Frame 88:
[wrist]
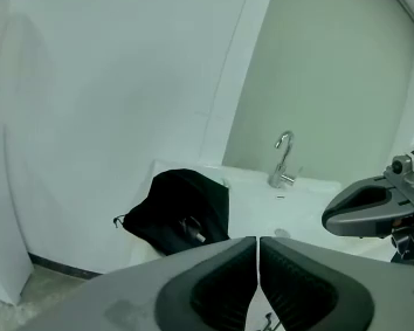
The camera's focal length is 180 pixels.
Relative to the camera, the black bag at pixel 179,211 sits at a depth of 37.2 centimetres.
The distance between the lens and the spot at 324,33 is 69.5 centimetres.
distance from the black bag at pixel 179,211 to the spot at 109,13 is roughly 71.8 centimetres
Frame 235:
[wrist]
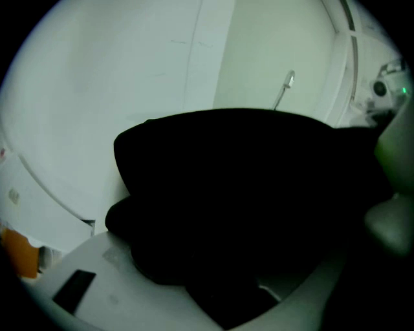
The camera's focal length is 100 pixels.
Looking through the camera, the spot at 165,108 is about 25.5 centimetres away.
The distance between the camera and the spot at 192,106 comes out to 28.4 centimetres.
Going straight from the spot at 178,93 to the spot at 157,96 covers 6.0 centimetres.
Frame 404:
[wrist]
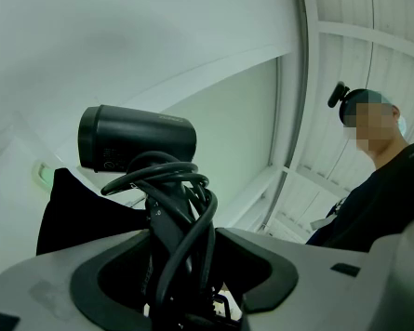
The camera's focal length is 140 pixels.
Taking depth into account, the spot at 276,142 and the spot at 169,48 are 192.5 centimetres apart.
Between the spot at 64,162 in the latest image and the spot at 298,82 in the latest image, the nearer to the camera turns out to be the spot at 64,162 in the latest image.
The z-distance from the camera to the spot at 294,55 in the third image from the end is 73.3 centimetres.
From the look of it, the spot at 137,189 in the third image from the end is 73.2 centimetres from the camera.
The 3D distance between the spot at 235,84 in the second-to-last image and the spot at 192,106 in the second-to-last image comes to 29.2 centimetres.
